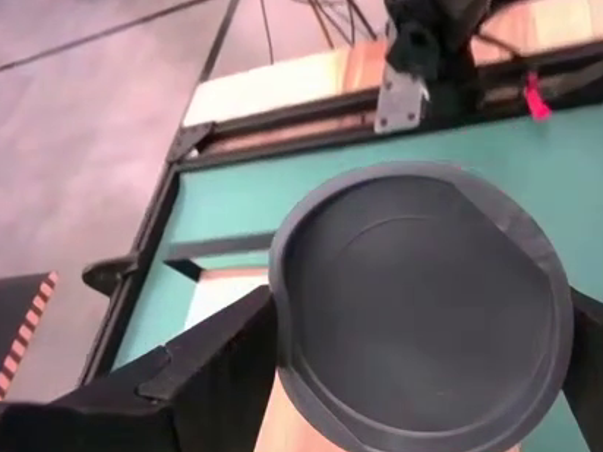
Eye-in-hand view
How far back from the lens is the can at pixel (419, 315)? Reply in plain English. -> The camera is 10.2 centimeters from the can at pixel (419, 315).
